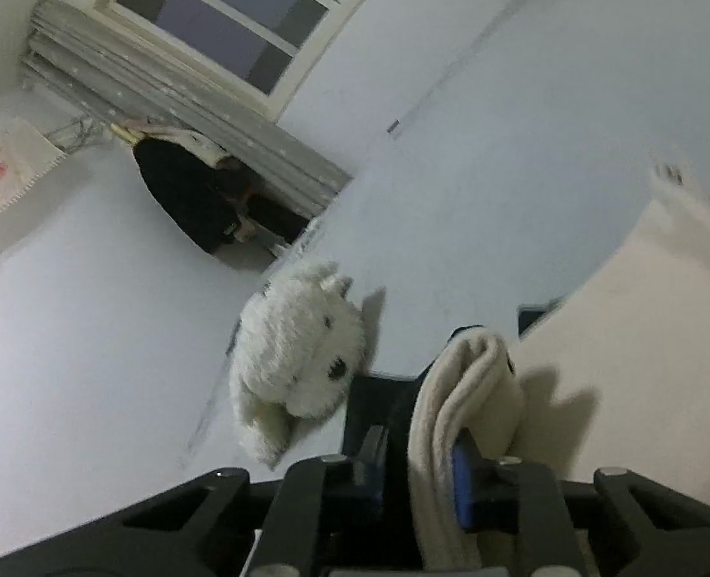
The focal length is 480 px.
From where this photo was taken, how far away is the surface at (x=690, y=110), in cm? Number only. 23.3
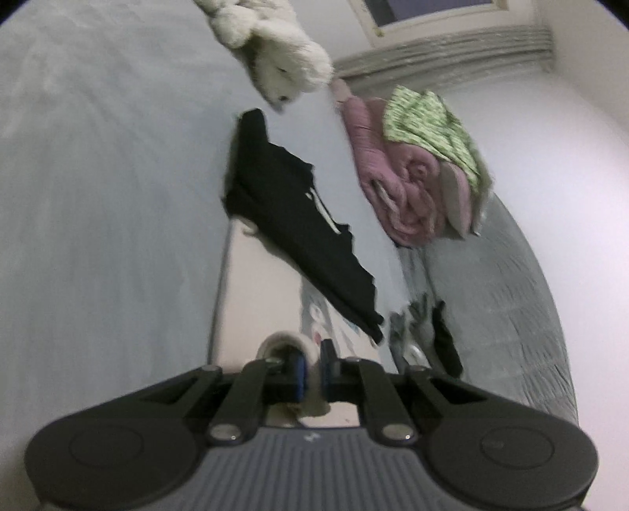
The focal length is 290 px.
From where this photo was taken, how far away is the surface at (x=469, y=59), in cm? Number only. 169.5
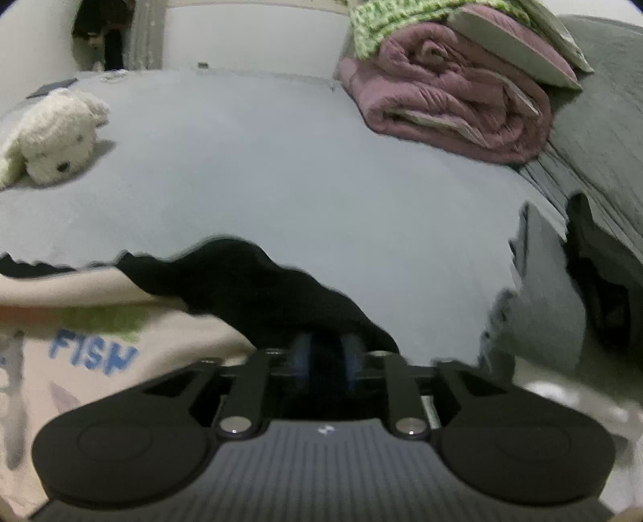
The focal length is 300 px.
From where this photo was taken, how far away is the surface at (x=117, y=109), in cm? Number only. 51.4
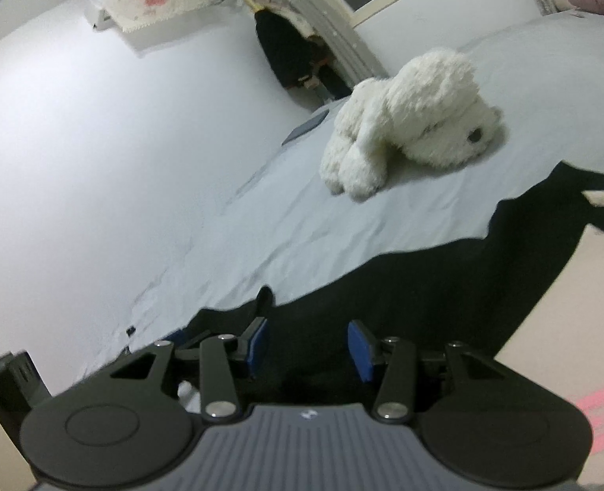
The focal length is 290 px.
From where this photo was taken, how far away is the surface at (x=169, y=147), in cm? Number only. 163.6
